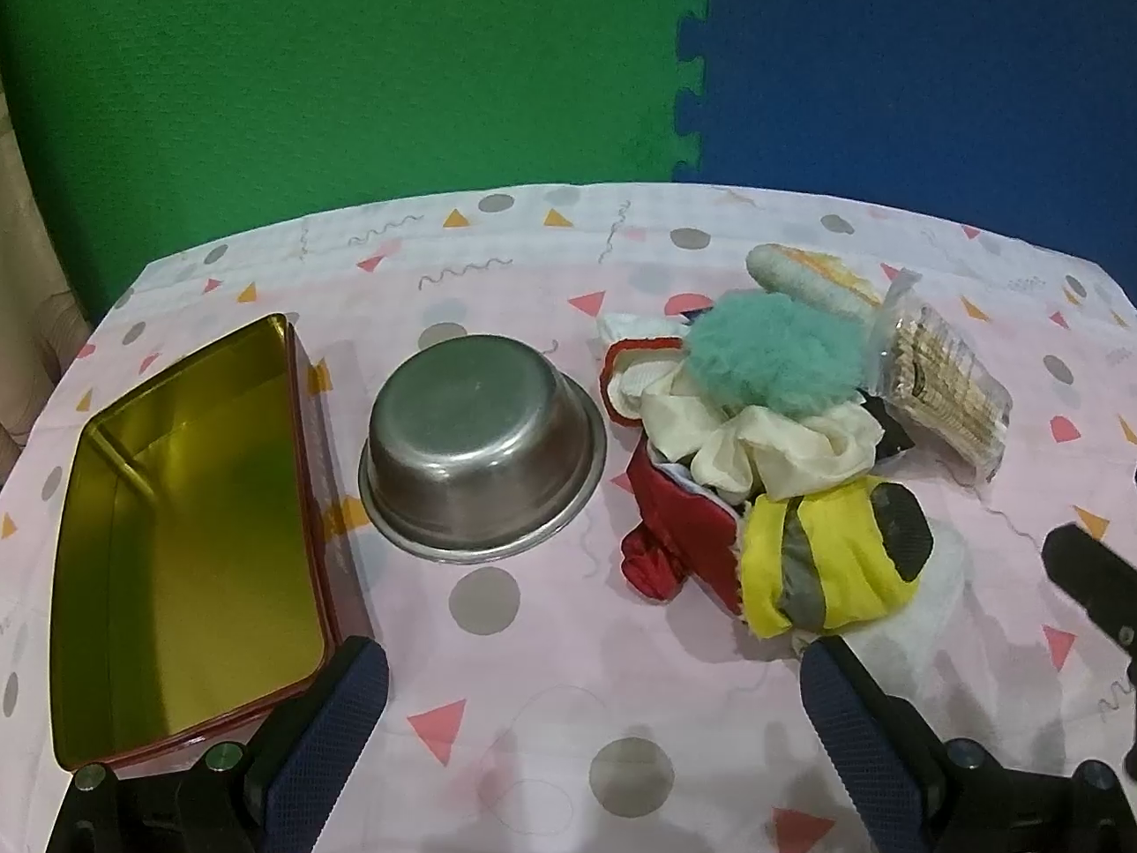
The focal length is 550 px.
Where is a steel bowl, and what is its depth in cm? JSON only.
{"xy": [482, 453], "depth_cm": 22.7}
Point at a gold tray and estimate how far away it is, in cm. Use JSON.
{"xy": [193, 613], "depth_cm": 22.6}
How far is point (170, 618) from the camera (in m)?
0.224
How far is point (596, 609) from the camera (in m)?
0.227
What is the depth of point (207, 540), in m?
0.251
